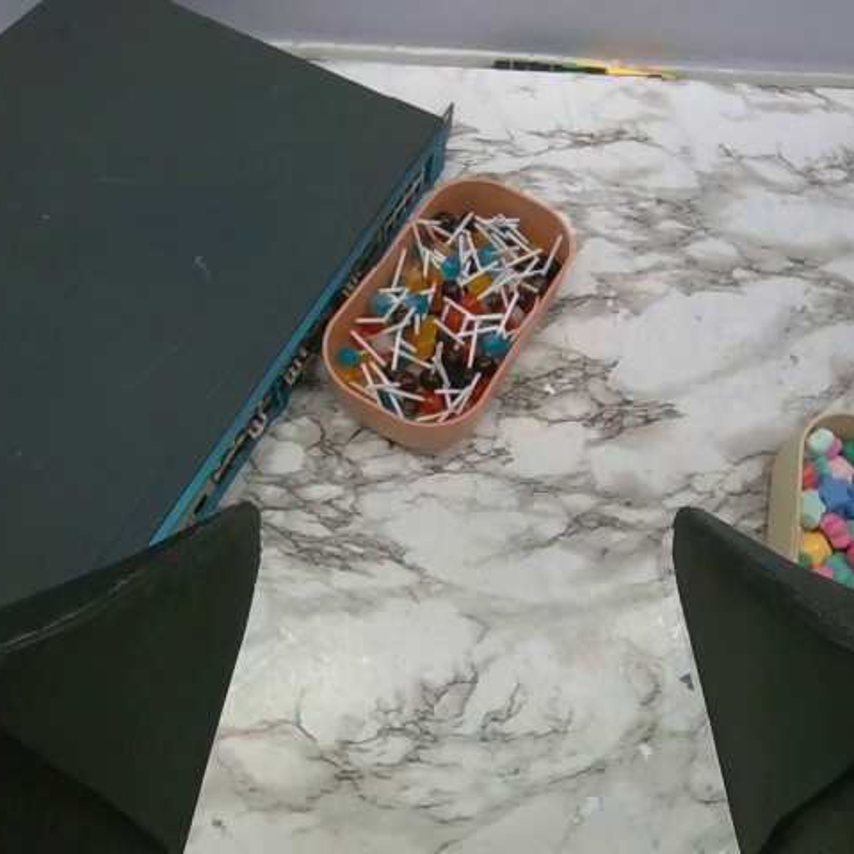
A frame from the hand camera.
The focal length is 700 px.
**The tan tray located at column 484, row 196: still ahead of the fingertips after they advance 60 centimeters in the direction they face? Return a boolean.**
False

